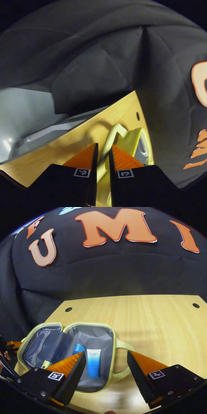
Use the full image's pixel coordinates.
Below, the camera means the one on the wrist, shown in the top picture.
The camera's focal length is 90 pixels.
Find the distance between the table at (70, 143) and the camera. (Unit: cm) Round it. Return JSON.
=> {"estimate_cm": 13}
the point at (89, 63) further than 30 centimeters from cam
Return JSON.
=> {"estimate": true}
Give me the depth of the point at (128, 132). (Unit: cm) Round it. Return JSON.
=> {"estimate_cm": 20}
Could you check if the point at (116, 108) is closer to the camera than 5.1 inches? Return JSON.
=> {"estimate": false}
